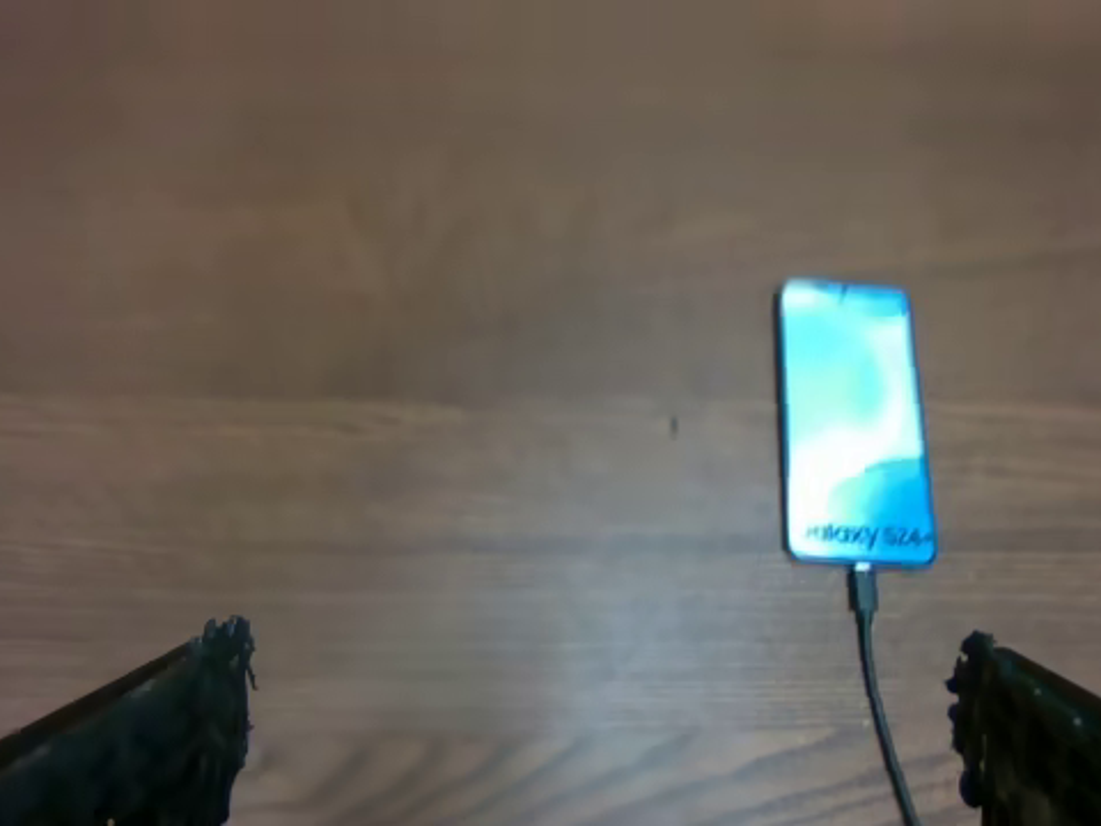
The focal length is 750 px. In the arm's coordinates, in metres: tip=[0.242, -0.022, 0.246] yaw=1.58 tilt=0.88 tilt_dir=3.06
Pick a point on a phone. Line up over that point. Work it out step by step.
Phone: pixel (854, 469)
Where the gripper would land: (544, 726)
Error right in the image ≈ 0.152 m
Error up in the image ≈ 0.124 m
Image right, in the arm's axes = (cos(yaw), sin(yaw)) = (cos(1.58), sin(1.58)) = (-0.009, 1.000)
Image up, in the arm's axes = (-sin(yaw), cos(yaw)) = (-1.000, -0.009)
Move = error right * image right + error up * image up = 0.152 * (-0.009, 1.000) + 0.124 * (-1.000, -0.009) = (-0.125, 0.151) m
New position = tip + move = (0.242, -0.022) + (-0.125, 0.151) = (0.117, 0.129) m
Distance to move = sqrt((-0.125)^2 + 0.151^2) = 0.196 m
Already lined up (within 0.02 m)? 0.196 >= 0.02, so no
